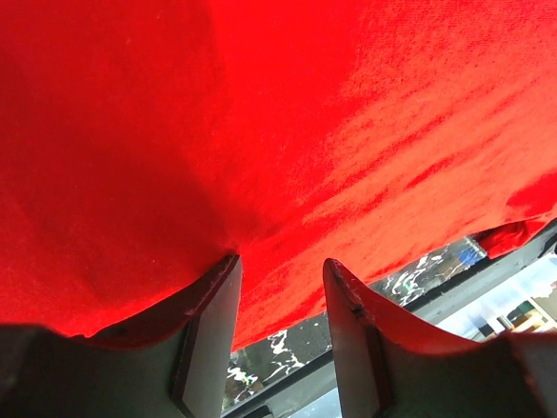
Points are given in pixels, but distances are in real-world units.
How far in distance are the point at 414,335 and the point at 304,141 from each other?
0.074m

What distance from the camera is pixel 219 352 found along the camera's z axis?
0.340 ft

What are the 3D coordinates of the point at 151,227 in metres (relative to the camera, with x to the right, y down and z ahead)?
(-0.041, 0.006, 0.122)

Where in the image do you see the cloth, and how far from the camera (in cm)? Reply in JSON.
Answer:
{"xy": [281, 260], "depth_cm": 16.7}

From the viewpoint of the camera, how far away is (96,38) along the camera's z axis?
0.079 metres

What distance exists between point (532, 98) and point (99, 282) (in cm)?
20.6

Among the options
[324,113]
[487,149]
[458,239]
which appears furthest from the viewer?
[458,239]

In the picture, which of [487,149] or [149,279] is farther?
[487,149]

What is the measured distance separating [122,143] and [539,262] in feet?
2.075

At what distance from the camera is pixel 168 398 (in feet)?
0.202

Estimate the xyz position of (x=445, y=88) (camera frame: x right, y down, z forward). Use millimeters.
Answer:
(64, -47, 142)

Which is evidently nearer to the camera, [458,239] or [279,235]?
[279,235]

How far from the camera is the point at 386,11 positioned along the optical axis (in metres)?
0.106

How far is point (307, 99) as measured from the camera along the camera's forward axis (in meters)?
0.114

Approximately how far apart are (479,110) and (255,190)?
110 millimetres

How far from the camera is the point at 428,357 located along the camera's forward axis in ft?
0.140

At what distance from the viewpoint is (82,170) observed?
3.84 inches

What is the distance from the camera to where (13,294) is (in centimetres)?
11.3
